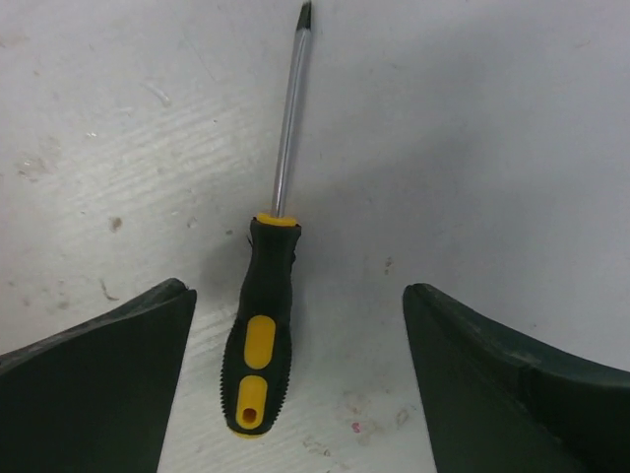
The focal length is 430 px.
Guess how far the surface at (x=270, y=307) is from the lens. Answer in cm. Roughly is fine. around 15 centimeters
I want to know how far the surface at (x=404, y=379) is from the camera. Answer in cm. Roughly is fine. around 18 centimeters
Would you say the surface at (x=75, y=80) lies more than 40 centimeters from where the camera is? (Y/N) N
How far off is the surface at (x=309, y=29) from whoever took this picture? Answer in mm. around 145 millimeters
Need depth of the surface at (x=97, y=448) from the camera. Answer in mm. around 81 millimeters
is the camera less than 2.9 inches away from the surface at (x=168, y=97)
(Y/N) N
